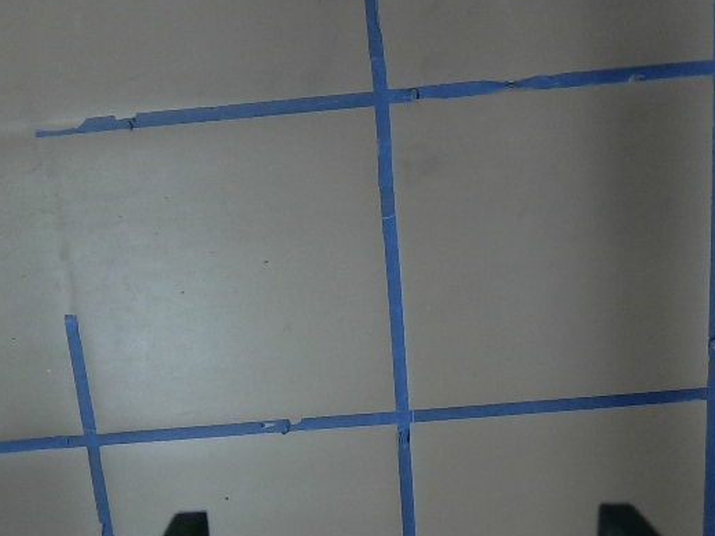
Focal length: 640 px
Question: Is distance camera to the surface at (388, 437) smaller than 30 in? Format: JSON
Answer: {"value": true}

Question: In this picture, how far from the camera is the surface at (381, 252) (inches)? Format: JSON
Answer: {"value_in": 19}

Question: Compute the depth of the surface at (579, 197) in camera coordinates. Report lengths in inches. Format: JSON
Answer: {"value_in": 18}

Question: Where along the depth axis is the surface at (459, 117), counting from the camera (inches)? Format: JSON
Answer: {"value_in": 18}

